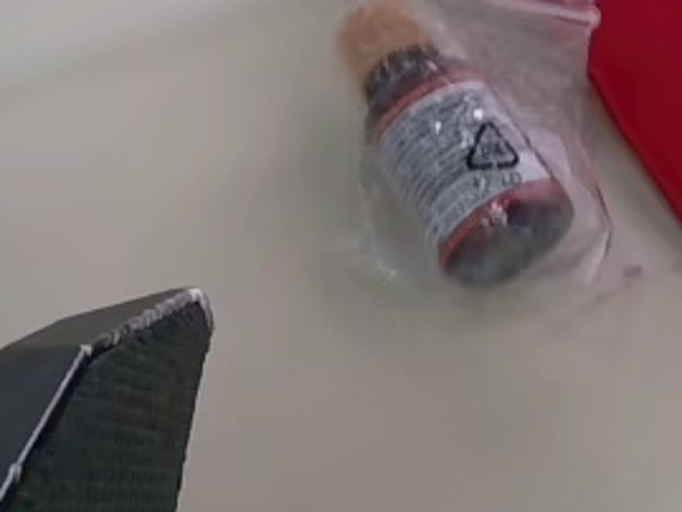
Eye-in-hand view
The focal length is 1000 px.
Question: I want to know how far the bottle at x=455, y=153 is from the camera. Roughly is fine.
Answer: Roughly 19 centimetres from the viewpoint.

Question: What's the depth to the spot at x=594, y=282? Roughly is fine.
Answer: Around 19 centimetres.

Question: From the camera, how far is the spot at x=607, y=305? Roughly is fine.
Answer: About 19 centimetres.

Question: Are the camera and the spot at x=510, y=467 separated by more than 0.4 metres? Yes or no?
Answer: No

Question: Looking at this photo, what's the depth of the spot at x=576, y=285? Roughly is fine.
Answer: Maybe 19 centimetres.

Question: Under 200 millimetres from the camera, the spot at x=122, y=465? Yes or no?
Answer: Yes

